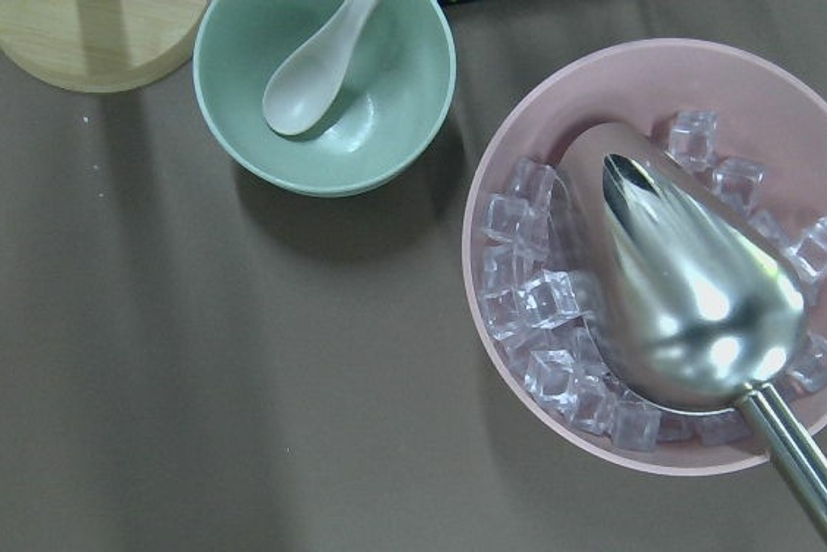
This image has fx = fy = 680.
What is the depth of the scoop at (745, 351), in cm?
29.4
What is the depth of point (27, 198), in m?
0.40
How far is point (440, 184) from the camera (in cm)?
40.4
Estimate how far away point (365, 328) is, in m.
0.40
